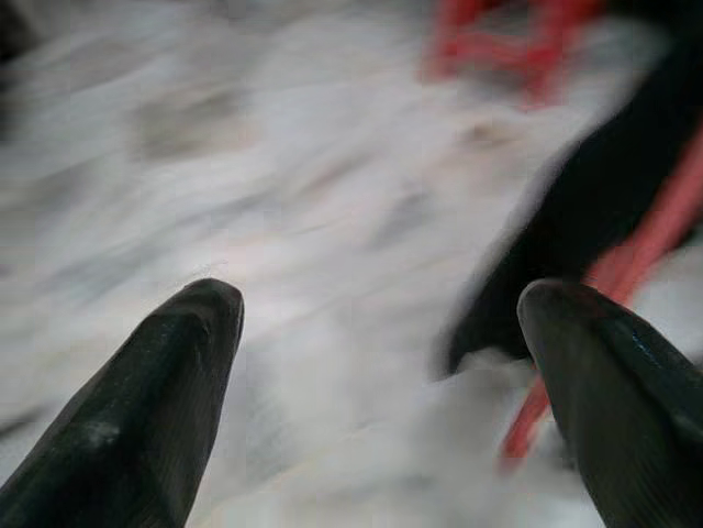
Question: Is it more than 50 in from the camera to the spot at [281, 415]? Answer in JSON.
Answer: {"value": false}

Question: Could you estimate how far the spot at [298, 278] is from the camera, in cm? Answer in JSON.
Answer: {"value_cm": 87.8}

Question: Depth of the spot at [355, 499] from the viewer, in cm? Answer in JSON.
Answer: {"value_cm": 76.1}

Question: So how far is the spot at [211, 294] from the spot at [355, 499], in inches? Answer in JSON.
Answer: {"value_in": 30.9}

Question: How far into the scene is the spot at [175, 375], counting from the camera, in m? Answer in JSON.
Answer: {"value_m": 0.064}

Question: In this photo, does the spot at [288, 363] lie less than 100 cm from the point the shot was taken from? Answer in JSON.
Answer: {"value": true}

